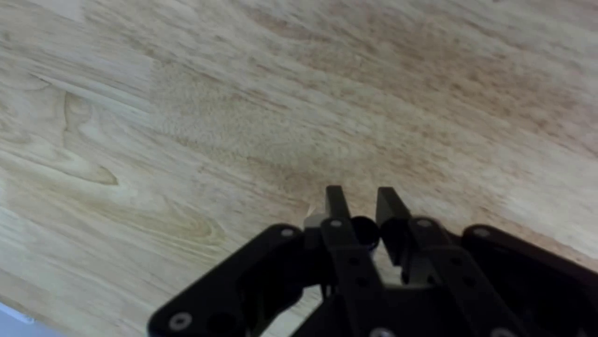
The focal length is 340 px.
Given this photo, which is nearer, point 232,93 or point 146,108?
point 232,93

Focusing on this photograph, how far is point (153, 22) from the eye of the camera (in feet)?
0.675

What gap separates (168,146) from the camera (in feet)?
0.804

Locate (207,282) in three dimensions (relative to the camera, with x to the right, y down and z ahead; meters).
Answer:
(-0.026, 0.031, 0.095)

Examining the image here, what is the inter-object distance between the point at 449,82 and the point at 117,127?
0.222 m

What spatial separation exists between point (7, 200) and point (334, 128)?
1.041ft

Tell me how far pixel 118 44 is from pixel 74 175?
126mm

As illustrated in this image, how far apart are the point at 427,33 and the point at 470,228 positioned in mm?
103

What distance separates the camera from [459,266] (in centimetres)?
9.5

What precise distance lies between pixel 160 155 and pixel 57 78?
87mm

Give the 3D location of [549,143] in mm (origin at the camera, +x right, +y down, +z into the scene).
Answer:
(133, -14, 183)

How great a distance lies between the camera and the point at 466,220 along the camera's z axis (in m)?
0.214

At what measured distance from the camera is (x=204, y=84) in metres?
0.216

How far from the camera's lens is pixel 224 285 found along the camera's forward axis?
9.4 cm

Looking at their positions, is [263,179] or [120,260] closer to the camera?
[263,179]

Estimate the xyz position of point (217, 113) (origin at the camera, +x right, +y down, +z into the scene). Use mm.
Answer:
(-54, -37, 223)

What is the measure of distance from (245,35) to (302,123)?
60mm

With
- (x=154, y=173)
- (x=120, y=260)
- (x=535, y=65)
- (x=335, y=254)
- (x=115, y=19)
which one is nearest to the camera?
(x=335, y=254)

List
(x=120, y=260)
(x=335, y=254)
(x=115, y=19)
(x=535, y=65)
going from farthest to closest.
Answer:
(x=120, y=260), (x=115, y=19), (x=535, y=65), (x=335, y=254)

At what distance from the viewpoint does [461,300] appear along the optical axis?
0.081 metres

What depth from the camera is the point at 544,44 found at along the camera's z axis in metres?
0.164

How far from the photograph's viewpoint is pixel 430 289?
0.095 m

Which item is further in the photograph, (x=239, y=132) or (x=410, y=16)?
(x=239, y=132)
